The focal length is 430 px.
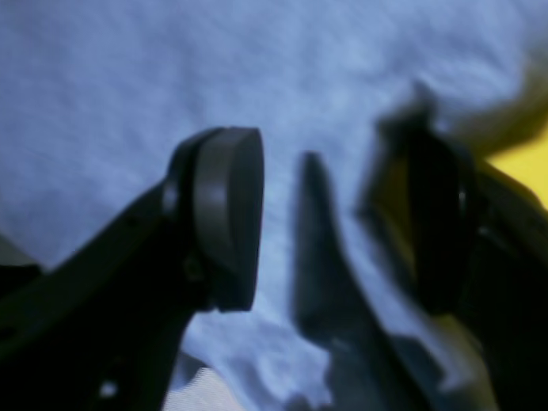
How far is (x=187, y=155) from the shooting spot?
0.297 feet

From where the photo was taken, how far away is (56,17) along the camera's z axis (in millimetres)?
222

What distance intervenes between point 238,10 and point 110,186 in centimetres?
8.7

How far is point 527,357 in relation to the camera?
0.070 metres

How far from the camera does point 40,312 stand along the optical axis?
6.5 cm

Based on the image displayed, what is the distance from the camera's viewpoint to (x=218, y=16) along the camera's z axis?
16.4cm

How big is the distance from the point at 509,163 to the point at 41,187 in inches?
7.64

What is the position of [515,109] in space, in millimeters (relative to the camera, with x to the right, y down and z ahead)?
(60, -24, 101)

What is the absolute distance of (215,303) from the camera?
9.8cm

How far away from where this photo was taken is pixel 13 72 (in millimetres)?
242

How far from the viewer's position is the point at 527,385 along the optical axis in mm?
71

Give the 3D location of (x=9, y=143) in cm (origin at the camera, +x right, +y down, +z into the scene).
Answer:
(-13.2, -3.2, 23.7)

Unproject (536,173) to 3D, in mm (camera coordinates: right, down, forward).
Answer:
(71, -8, 109)

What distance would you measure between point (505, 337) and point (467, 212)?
0.024 metres

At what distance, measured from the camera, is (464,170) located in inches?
3.30

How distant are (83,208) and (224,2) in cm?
10.3
